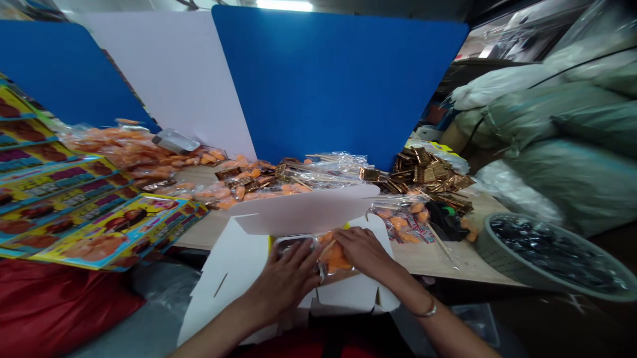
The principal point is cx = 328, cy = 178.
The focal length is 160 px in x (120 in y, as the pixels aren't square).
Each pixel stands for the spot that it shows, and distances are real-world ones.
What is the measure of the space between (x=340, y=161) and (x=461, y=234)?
492mm

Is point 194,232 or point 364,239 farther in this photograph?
point 194,232

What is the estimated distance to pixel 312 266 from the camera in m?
0.280

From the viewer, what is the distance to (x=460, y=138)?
4.102ft

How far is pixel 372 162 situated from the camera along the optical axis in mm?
675

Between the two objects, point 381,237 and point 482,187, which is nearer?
point 381,237

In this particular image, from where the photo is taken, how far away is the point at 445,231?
1.523 ft

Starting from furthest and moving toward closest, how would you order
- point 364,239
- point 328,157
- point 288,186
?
1. point 328,157
2. point 288,186
3. point 364,239

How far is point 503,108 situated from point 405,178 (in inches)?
31.56

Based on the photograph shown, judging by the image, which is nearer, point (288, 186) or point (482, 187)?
point (288, 186)

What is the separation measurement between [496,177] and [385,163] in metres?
0.710

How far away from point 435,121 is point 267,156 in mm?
1823

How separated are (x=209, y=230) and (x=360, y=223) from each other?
0.432m

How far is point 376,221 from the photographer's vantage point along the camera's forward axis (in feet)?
1.560

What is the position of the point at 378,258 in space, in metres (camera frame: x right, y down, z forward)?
(0.091, 0.195, 0.286)

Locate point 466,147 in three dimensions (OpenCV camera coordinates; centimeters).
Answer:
(108.4, -32.3, 122.8)

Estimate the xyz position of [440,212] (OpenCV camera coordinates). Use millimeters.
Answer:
(353, 141, 493)

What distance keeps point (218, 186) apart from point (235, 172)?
0.420ft

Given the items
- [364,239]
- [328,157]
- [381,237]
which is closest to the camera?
[364,239]

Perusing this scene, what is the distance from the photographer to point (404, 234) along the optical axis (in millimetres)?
450

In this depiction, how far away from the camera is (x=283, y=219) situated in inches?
12.77

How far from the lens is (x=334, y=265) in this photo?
328 millimetres

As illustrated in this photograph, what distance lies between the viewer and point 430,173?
0.622 m
